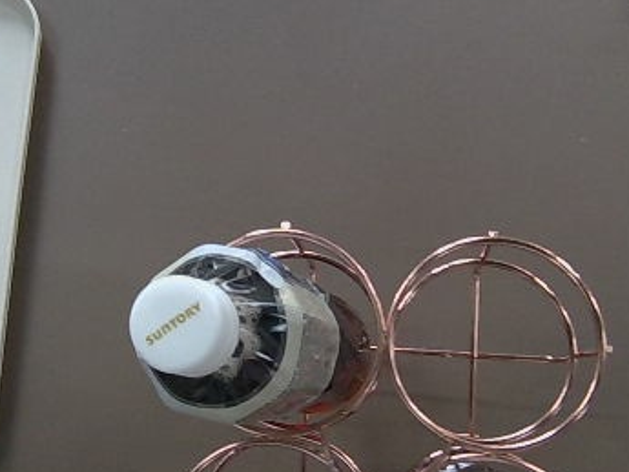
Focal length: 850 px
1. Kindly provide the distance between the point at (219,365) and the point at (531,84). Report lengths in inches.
Roughly 13.1 inches.
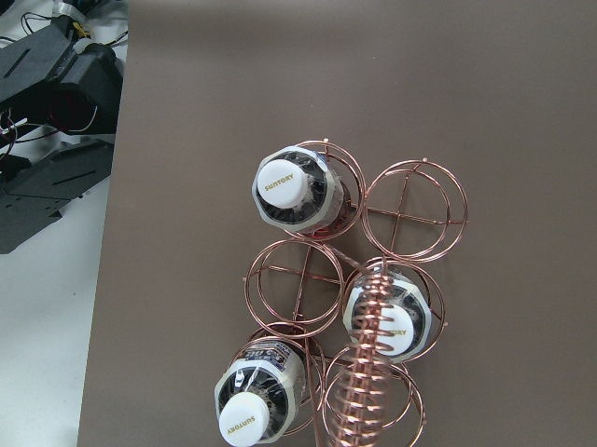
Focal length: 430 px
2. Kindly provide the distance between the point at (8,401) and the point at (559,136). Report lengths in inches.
Roughly 31.6 inches.
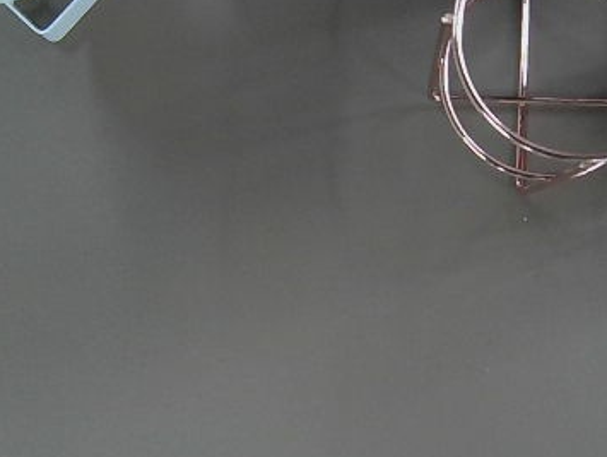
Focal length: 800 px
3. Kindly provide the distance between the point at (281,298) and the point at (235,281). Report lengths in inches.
Roughly 0.9 inches.
